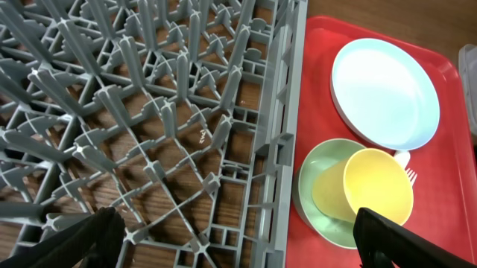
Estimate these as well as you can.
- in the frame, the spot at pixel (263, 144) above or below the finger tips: above
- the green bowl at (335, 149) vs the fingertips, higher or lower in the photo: higher
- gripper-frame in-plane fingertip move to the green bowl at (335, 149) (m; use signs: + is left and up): (-0.119, -0.075)
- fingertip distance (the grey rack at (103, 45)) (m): 0.291
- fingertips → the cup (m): 0.230
